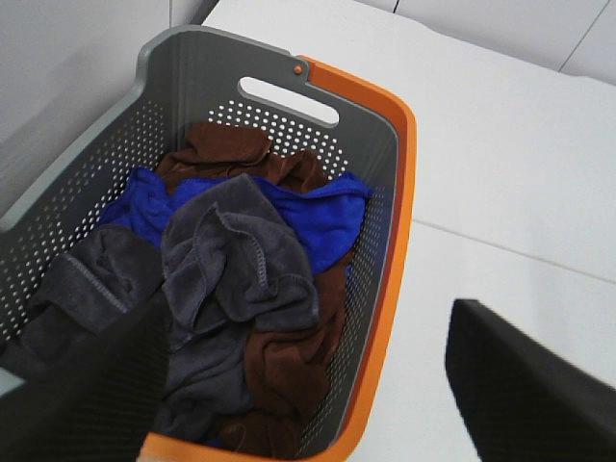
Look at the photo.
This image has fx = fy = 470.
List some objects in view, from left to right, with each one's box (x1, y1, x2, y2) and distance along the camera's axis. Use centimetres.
- gray plastic laundry basket: [0, 26, 415, 460], 50.3 cm
- gray towel: [0, 225, 163, 378], 38.1 cm
- blue cloth: [98, 167, 372, 274], 49.5 cm
- gray towel: [153, 174, 319, 441], 41.4 cm
- brown towel: [156, 122, 327, 193], 52.6 cm
- brown towel: [216, 252, 352, 458], 35.0 cm

